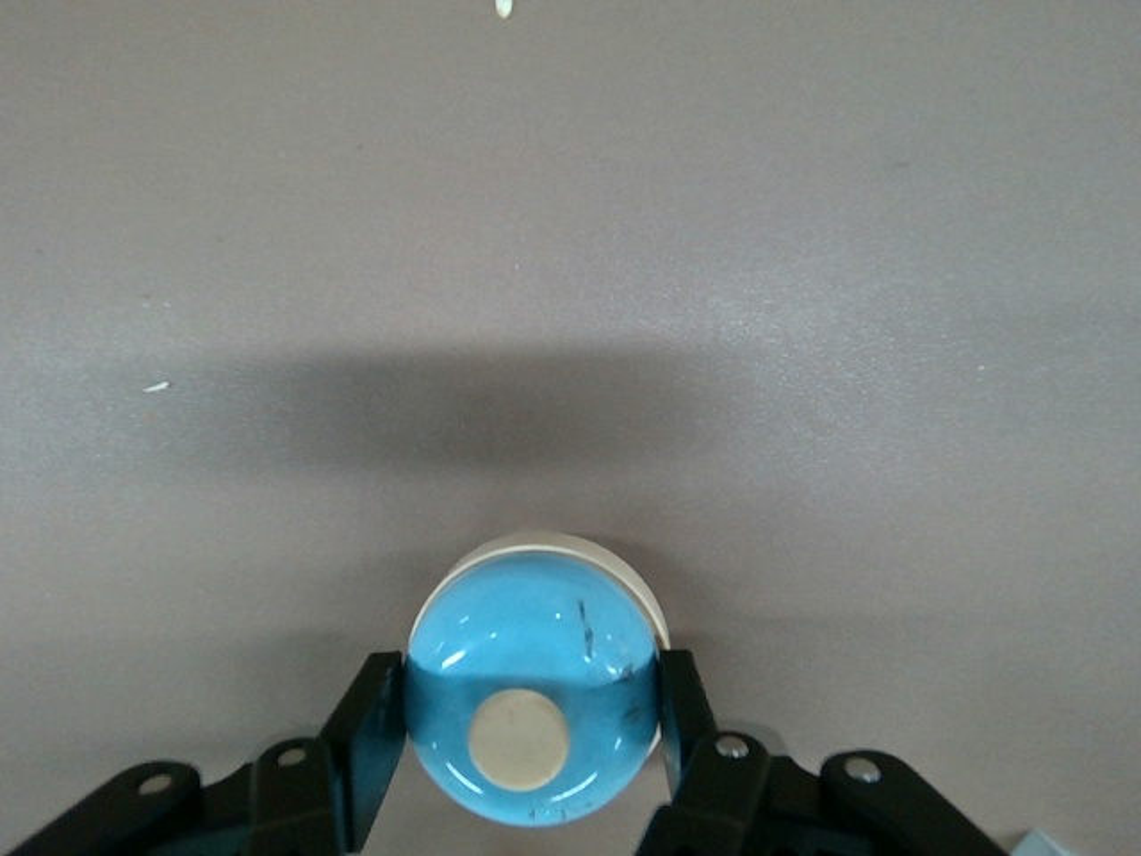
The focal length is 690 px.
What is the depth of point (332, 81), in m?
0.17
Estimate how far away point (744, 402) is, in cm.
16.3
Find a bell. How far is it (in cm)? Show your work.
Pixel: (530, 694)
Opposite edges: (408, 664), (654, 693)
Apparent size = √((654 − 408)² + (693 − 664)²) = 248 px
True size ≈ 5.2 cm
Depth = focal length × true size / apparent size = 690 × 5.2 / 248 = 14.5 cm
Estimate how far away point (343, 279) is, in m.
0.17
